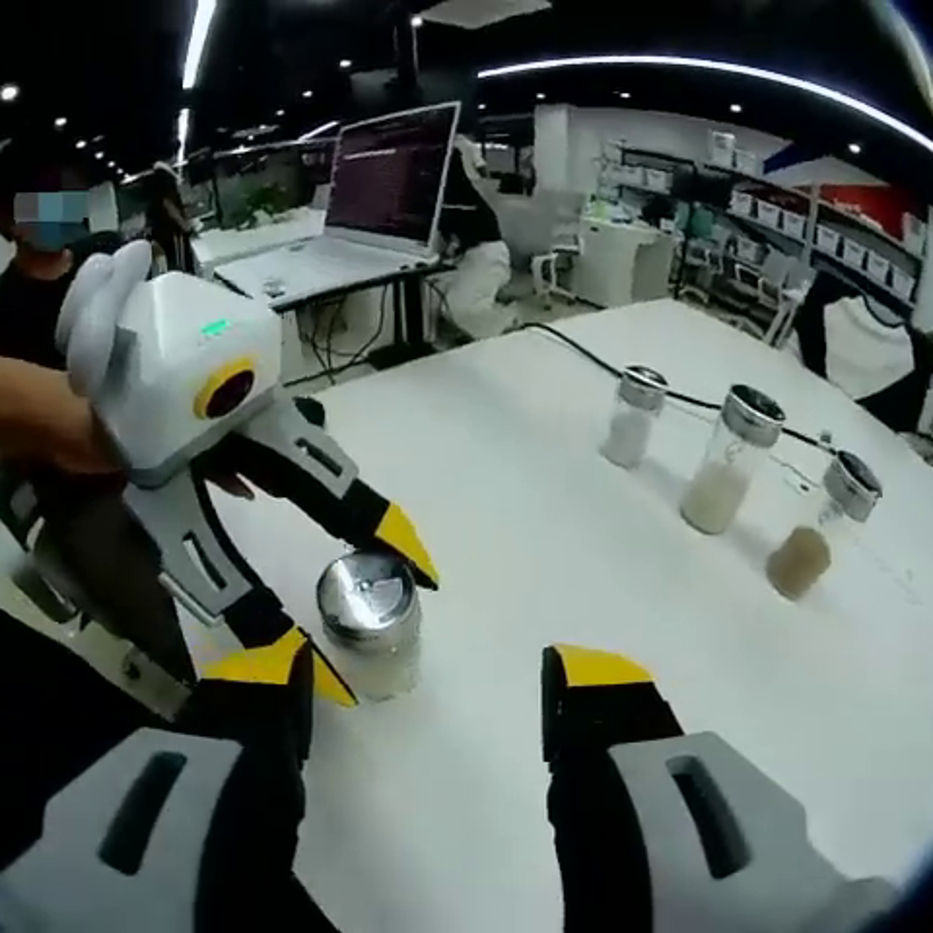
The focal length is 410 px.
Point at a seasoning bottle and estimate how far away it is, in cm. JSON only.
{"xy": [749, 426], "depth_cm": 23.2}
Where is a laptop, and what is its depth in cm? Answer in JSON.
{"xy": [389, 170], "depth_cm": 51.8}
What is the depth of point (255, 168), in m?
3.270
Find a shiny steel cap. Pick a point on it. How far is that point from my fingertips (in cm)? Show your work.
Where the fingertips would meet: pixel (460, 633), depth ≈ 12.8 cm
Shiny steel cap: pixel (368, 597), depth ≈ 16.7 cm
Ahead = object depth − fingertip depth = 16.7 − 12.8 = 3.9 cm
Right of the fingertips ≈ -3.6 cm
Down from the fingertips ≈ 0.1 cm
Straight-line distance = √(ahead² + right² + down²) = √(3.9² + (-3.6)² + 0.1²) = 5.3 cm
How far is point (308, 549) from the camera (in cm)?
29.4
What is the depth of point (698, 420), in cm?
43.2
